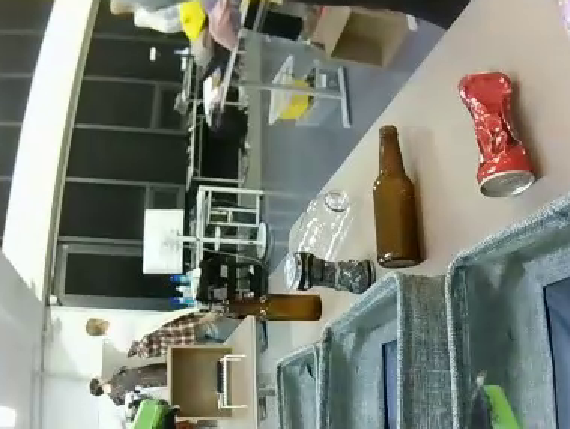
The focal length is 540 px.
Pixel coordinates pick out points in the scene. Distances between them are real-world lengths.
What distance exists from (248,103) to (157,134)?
1457 millimetres

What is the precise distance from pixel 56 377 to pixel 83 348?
417 millimetres

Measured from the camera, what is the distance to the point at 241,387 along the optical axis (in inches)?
90.81

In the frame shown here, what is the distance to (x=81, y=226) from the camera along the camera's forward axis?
225.18 inches

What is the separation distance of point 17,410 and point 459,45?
480.8 cm

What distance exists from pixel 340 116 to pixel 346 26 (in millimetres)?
863

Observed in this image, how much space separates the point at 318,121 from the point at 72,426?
12.319 feet

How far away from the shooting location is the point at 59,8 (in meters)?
6.108

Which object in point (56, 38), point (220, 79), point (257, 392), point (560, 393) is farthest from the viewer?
point (56, 38)

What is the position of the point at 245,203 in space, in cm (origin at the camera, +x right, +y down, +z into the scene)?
(-35.6, -9.8, 495.5)

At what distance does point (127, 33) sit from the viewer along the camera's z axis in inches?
253.66

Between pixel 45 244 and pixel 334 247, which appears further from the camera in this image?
pixel 45 244

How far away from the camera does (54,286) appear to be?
17.954 ft

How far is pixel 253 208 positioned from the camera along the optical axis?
16.315 ft

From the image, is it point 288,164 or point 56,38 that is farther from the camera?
point 56,38

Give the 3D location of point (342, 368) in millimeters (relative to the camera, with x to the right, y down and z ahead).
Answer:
(81, 218, 755)

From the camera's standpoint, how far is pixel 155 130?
6.170m

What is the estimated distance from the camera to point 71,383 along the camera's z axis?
16.644 feet

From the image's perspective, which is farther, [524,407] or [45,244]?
[45,244]

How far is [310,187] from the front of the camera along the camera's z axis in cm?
368.1

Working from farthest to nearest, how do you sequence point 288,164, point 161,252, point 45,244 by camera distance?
point 45,244 > point 161,252 > point 288,164

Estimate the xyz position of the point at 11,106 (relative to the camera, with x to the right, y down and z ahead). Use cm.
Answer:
(-306.7, -125.6, 553.6)

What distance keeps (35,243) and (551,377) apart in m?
5.611
